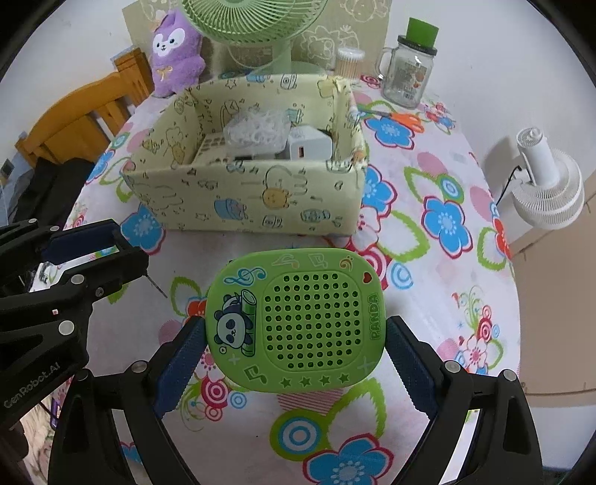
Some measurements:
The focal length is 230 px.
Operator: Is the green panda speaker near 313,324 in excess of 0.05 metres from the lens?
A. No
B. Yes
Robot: B. Yes
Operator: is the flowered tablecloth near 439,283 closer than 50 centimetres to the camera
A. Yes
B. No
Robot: A. Yes
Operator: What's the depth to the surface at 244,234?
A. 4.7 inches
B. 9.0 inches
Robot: B. 9.0 inches
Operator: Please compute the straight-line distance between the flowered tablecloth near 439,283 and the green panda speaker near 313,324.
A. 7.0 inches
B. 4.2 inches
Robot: A. 7.0 inches
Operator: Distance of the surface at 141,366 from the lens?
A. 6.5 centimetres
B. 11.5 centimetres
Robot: A. 6.5 centimetres
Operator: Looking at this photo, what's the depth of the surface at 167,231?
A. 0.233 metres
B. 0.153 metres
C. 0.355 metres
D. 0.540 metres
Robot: A. 0.233 metres
